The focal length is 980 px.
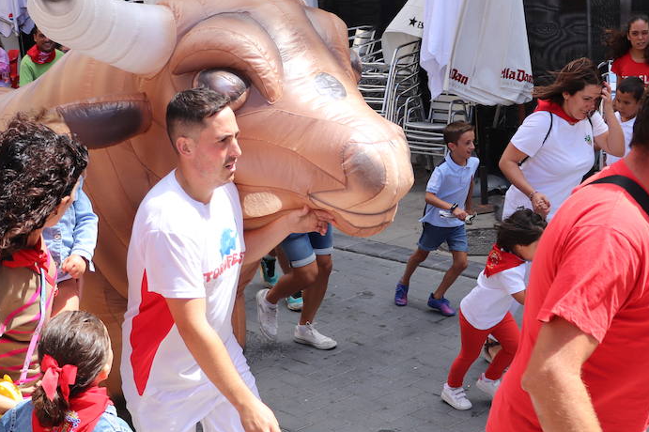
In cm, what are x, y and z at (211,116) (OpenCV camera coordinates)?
(-37, -33, 331)

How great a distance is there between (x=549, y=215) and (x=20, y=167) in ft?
10.8

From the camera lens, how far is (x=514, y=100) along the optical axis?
8.87 meters

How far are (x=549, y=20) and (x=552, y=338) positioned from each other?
811cm

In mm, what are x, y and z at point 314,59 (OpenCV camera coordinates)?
(-38, -613, 3868)

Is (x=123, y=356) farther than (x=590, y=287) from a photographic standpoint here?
Yes

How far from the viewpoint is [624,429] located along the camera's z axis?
8.31 ft

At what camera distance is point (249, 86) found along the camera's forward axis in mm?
3734

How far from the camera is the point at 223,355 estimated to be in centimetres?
316

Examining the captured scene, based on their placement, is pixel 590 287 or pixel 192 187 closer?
pixel 590 287

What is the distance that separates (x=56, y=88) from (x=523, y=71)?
5502 mm

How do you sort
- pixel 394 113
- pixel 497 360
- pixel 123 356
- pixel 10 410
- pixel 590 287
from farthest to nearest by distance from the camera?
1. pixel 394 113
2. pixel 497 360
3. pixel 123 356
4. pixel 10 410
5. pixel 590 287

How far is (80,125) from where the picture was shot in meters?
3.81

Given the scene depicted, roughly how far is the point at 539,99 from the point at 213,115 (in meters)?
2.99

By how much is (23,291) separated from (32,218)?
0.26m

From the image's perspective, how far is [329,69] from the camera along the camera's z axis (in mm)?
3875

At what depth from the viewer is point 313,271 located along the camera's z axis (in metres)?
6.04

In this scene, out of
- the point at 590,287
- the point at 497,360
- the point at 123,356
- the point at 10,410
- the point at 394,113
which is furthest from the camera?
the point at 394,113

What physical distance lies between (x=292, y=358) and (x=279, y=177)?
8.87 ft

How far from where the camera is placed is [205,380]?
352 cm

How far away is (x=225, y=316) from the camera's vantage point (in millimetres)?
3557

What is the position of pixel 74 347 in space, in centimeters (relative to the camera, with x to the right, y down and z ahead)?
(-68, 36, 275)
